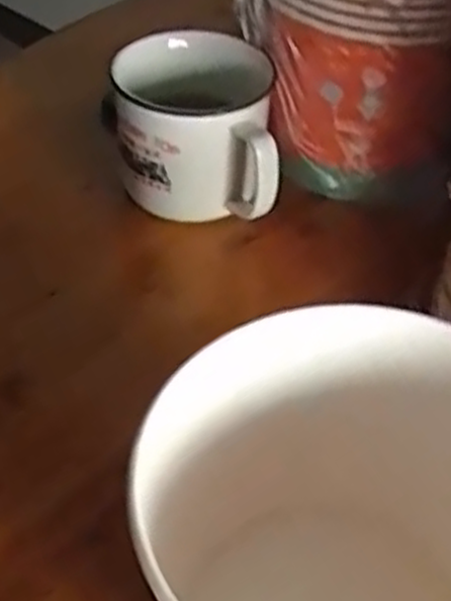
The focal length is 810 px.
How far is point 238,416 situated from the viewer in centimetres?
33.2

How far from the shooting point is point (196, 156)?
0.526 meters

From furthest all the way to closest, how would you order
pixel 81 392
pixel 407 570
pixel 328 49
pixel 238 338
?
1. pixel 328 49
2. pixel 81 392
3. pixel 407 570
4. pixel 238 338

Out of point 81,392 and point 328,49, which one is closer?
point 81,392

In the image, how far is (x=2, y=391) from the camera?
45.6 cm

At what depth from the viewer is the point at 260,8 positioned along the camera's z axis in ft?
1.760

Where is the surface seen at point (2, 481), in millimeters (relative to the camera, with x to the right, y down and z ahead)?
(-118, 95, 419)

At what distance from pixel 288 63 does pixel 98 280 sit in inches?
7.40

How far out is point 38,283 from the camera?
0.530m

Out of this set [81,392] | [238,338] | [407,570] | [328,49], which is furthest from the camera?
[328,49]

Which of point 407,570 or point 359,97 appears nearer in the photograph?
point 407,570

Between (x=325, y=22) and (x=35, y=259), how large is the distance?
0.780ft

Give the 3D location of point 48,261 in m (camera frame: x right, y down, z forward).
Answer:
(-0.120, -0.026, 0.541)

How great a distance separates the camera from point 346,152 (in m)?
0.558

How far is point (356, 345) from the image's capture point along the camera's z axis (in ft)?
1.071

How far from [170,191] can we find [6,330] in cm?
14.5

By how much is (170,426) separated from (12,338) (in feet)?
0.720

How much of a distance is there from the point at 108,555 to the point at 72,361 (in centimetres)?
13.0

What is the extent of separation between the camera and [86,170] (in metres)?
0.591

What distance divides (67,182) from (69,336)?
0.145m

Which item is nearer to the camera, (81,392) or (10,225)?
(81,392)

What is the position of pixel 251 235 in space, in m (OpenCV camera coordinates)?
(0.017, -0.044, 0.560)

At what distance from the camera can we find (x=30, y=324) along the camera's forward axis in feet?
1.633
